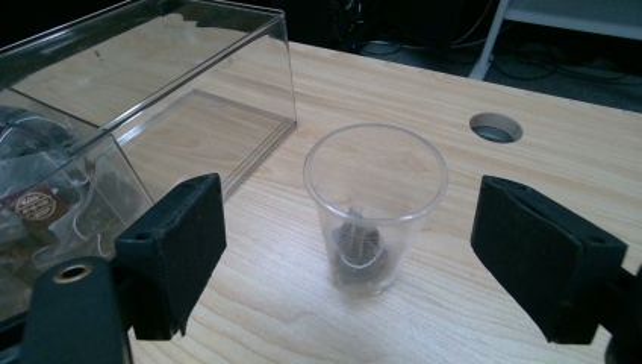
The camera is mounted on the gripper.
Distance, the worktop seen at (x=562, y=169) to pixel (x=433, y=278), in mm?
167 millimeters
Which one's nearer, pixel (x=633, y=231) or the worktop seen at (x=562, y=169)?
pixel (x=633, y=231)
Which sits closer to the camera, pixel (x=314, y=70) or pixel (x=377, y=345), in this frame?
pixel (x=377, y=345)
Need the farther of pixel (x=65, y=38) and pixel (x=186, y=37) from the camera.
pixel (x=186, y=37)
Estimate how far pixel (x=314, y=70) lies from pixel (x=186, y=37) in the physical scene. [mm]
154 millimeters
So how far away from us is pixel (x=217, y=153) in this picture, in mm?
248 millimeters
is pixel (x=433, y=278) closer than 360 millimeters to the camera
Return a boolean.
true
